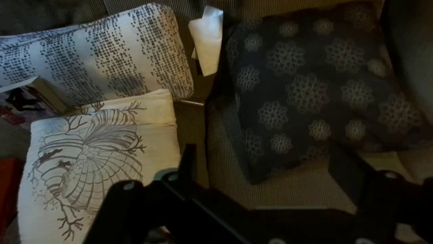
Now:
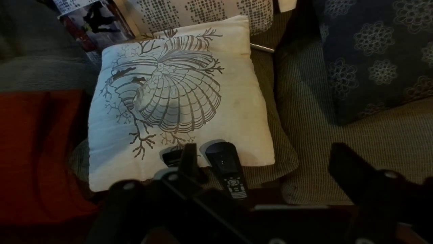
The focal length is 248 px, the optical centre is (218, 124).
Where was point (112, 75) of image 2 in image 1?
[39, 157]
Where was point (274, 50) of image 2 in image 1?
[203, 104]
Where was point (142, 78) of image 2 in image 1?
[68, 162]
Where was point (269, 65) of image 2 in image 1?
[199, 119]
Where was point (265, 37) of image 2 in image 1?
[194, 93]
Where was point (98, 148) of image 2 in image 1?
[29, 235]
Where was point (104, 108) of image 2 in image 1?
[31, 195]
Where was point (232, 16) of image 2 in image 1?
[155, 90]
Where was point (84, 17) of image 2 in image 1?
[6, 99]
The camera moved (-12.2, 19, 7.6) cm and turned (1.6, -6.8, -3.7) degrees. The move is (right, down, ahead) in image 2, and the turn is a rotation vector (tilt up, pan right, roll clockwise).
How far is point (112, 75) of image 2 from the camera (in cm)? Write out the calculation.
Match in image 1: (39, 157)
Lens distortion: small
With the camera's turn undone = (39, 157) rotated by (-1.6, 6.8, 3.7) degrees = (78, 151)
Shift in y = 151 - 75 = 76 px
Pixels from centre = 151 - 124 = 27 px
Depth = (focal length * move down - pixels from centre * move ahead) / shift = (248 * 19 - 27 * 7.6) / 76 = (4712 - 205.2) / 76 = 4506.8 / 76 = 59.3 cm
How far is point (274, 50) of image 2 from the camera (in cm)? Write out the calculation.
Match in image 1: (203, 104)
Lens distortion: small
With the camera's turn undone = (203, 104) rotated by (-1.6, 6.8, 3.7) degrees = (234, 111)
Shift in y = 111 - 50 = 61 px
Pixels from centre = 111 - 124 = -13 px
Depth = (focal length * move down - pixels from centre * move ahead) / shift = (248 * 19 - (-13) * 7.6) / 61 = (4712 - (-98.8)) / 61 = 4810.8 / 61 = 78.9 cm
